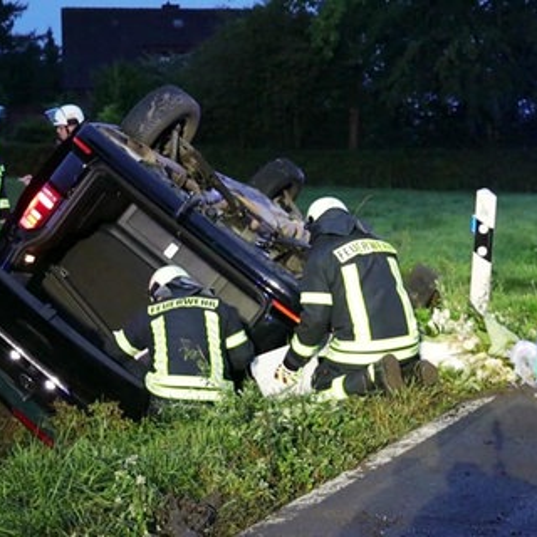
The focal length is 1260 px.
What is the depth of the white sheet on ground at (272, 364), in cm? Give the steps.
Edge pixels: (250, 366), (317, 366)
True size ≈ 34.4 cm
Size in the image = 317 − 250 = 67 px
Depth = focal length × true size / size in the image = 1260 × 34.4 / 67 = 646.9 cm
